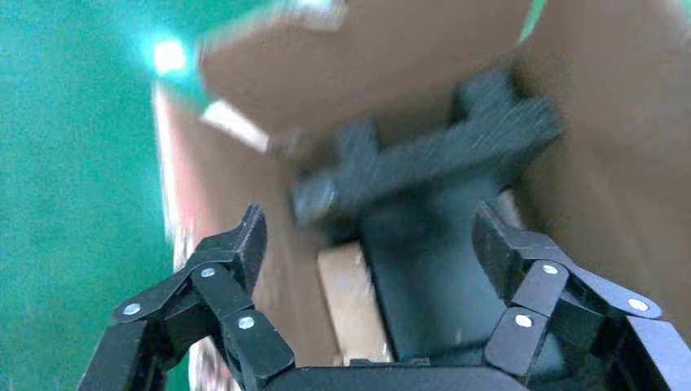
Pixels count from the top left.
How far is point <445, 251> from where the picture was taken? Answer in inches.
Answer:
15.0 inches.
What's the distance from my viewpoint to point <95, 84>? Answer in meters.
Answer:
0.518 meters.
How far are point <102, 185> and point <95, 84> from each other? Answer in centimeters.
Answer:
15.4 centimeters.
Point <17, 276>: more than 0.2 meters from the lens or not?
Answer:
Yes.
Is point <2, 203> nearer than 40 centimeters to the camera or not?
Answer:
No.
